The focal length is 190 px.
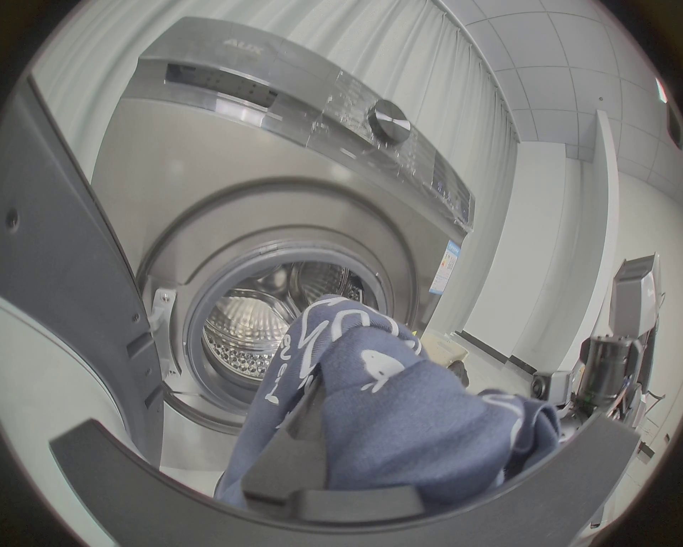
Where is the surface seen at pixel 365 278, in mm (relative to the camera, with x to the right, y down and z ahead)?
(34, 8, 263)

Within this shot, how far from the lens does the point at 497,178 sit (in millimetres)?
1490

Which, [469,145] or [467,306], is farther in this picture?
[467,306]

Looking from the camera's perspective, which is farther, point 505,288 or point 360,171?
point 505,288

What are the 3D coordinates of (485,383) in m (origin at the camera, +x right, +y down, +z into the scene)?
(1.202, 0.918, 1.143)

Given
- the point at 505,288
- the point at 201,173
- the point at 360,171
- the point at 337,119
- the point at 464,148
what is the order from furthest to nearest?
the point at 505,288 > the point at 464,148 > the point at 360,171 > the point at 337,119 > the point at 201,173

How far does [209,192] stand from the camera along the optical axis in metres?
0.141

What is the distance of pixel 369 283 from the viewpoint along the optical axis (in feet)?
0.889

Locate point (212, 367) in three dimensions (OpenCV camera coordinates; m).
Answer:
(-0.209, 0.154, 0.241)

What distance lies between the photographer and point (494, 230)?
1.768 metres

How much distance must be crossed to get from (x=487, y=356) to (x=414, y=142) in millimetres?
2577

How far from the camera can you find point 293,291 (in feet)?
1.772

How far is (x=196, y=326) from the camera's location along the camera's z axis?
176 millimetres

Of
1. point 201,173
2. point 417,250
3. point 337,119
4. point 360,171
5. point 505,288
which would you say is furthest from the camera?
point 505,288

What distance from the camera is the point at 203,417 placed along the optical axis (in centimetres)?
21.2

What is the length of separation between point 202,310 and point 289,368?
17.0 cm

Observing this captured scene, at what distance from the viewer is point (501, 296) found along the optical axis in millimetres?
1848

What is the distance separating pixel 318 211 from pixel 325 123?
9.6cm

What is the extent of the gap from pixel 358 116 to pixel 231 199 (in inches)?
6.42

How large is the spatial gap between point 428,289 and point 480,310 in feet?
7.868

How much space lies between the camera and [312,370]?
0.209 ft

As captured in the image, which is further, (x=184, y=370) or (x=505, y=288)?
(x=505, y=288)

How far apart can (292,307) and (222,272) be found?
1.320 feet
